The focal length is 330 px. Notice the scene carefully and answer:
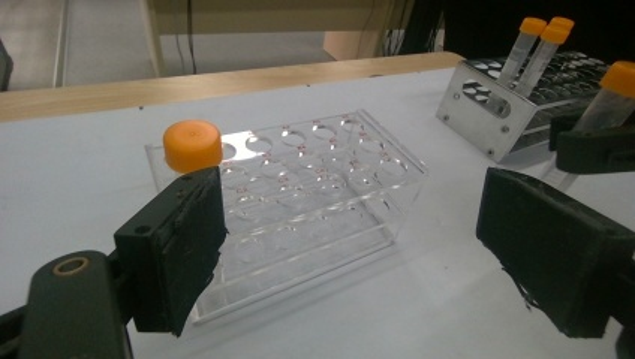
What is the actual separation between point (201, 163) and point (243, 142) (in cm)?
8.6

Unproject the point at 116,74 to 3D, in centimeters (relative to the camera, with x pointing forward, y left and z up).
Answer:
(172.4, 107.5, 56.4)

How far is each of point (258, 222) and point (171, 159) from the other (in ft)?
0.190

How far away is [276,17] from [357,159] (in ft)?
4.915

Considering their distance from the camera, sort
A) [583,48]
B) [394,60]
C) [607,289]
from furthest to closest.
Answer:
[583,48] > [394,60] > [607,289]

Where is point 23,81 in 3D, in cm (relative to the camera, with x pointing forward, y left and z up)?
(154.3, 140.5, 46.9)

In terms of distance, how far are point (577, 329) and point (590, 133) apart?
131mm

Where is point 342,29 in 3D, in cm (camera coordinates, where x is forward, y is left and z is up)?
(167.2, -12.9, 77.6)

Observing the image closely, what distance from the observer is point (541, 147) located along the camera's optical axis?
0.392 metres

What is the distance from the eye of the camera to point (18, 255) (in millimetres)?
203

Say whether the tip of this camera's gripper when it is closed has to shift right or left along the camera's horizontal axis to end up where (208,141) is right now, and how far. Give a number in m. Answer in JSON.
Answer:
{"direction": "left", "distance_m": 0.050}

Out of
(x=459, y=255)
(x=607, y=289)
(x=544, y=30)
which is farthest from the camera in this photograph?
(x=544, y=30)

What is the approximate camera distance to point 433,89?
0.472 metres

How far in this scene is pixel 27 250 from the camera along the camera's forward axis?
20.6 centimetres

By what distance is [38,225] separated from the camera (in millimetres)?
220

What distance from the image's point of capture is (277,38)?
8.013ft

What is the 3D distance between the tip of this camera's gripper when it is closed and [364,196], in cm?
8.1

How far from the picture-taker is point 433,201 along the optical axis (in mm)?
294

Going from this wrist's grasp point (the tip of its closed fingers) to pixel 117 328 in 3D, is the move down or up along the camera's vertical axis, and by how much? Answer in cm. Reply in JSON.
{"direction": "down", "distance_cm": 2.0}

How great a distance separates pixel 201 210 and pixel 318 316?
146mm

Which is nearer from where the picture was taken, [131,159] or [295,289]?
[295,289]

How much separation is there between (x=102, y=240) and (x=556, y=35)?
16.53 inches

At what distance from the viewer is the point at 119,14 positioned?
2365mm

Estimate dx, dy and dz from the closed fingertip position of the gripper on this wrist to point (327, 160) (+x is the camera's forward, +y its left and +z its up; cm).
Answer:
(9.2, 0.4, 1.4)

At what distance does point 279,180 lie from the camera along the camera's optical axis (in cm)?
18.5

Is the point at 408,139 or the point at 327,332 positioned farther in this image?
the point at 408,139

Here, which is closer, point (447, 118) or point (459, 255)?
point (459, 255)
